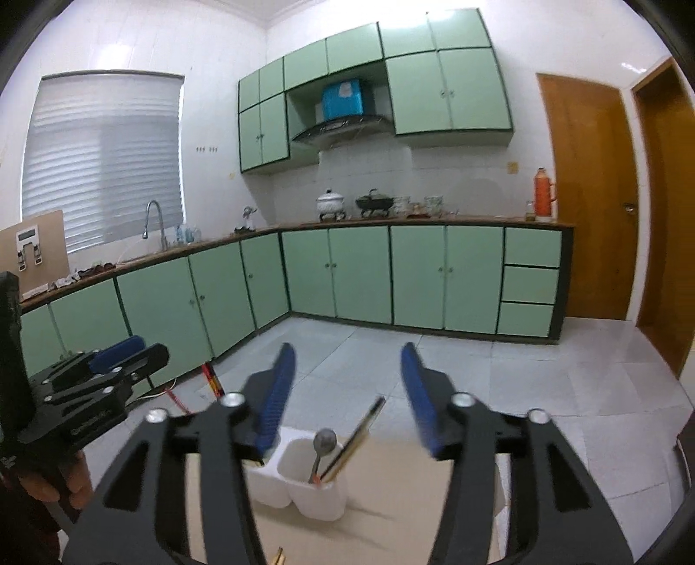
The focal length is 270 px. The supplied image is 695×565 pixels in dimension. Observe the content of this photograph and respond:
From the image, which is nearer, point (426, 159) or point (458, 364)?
point (458, 364)

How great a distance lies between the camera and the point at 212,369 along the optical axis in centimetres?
31.5

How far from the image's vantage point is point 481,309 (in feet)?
5.07

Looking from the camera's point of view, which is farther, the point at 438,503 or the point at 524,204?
the point at 524,204

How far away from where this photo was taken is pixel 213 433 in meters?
0.06

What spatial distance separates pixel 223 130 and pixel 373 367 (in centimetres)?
240.6

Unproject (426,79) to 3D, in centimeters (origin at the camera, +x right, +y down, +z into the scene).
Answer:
(50.8, -135.3, 131.3)

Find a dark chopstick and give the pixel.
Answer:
(358, 434)

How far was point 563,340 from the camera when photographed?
4.536 feet

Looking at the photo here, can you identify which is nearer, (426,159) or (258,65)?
(426,159)

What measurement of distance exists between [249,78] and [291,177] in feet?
3.94

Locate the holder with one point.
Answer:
(303,478)

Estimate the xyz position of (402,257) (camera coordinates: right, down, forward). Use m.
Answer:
(0.346, -0.179, 1.705)

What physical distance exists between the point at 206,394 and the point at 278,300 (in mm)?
1060

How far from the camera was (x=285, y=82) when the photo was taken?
5.787ft

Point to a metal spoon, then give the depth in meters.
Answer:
(323, 443), 0.278 meters

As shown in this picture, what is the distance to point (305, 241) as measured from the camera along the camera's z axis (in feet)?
6.64

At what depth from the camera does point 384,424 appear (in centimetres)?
104.0

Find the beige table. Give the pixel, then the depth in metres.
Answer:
(413, 499), 0.280 metres

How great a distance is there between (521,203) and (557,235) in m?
0.60

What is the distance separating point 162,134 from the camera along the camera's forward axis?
148.3 cm
